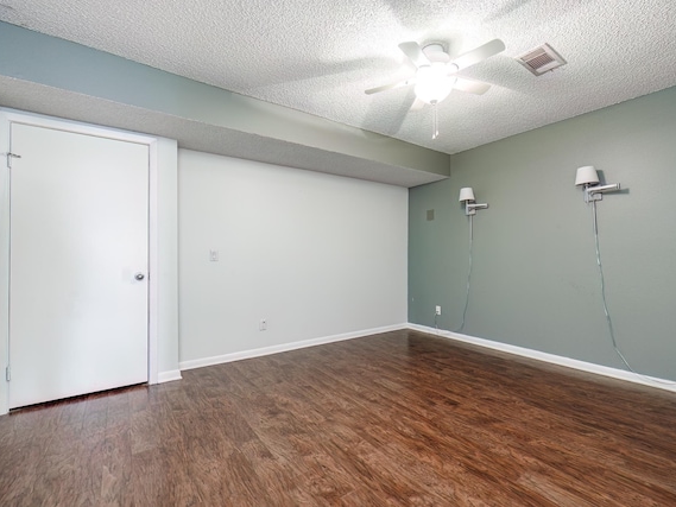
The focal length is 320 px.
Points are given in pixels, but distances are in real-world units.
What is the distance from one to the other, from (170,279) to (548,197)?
3901 millimetres

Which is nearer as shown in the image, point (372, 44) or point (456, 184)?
point (372, 44)

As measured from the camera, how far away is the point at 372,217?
4.72 meters

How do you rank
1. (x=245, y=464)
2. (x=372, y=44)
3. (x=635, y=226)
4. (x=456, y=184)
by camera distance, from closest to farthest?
(x=245, y=464) → (x=372, y=44) → (x=635, y=226) → (x=456, y=184)

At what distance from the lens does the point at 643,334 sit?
2.69 metres

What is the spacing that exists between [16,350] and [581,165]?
5094 millimetres

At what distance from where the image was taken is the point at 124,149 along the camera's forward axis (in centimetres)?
289

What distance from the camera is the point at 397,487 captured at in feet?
5.09

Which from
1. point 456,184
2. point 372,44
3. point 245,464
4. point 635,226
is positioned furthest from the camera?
point 456,184

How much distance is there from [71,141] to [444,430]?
353 cm

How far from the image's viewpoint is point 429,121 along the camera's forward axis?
10.9ft

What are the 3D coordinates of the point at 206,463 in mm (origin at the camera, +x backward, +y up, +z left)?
(-1801, -1143, 710)

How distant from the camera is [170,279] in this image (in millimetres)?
3056

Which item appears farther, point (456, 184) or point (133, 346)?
point (456, 184)

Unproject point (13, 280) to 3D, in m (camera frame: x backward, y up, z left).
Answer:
(-2.52, -0.20, 2.37)

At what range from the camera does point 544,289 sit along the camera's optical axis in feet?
11.1

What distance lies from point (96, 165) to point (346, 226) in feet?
8.91

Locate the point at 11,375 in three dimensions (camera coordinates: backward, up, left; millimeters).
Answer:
(-2511, -897, 2385)

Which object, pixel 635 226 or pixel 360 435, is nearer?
pixel 360 435

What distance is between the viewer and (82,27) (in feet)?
6.90

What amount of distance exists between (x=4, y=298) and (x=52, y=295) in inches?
10.1

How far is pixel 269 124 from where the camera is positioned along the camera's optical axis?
2993 millimetres

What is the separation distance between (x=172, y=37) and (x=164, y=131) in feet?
2.99
